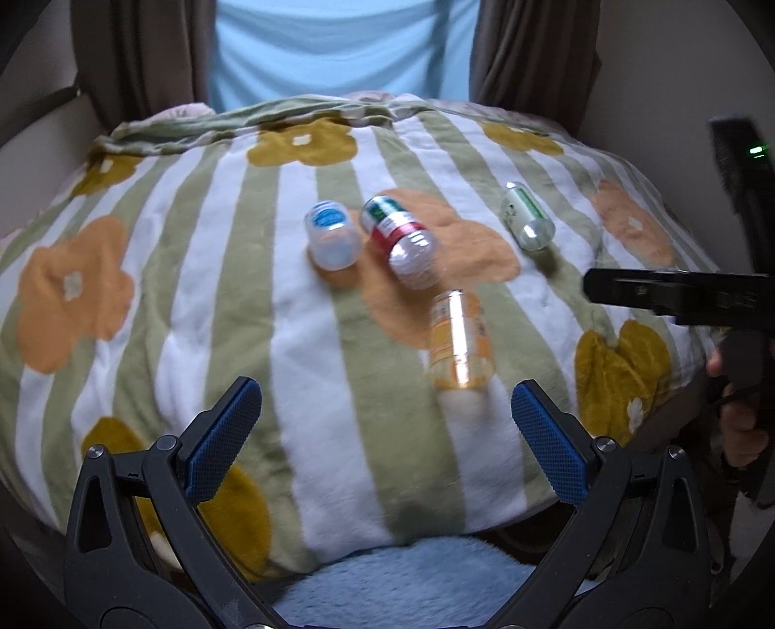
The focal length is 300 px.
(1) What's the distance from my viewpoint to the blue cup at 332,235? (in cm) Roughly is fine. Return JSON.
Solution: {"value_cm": 32}
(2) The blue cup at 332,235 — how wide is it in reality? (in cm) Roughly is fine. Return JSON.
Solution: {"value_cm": 6}
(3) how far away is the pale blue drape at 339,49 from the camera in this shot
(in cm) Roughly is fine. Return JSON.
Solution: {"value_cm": 85}
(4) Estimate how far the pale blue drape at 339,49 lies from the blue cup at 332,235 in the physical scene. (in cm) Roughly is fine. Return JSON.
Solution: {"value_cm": 104}
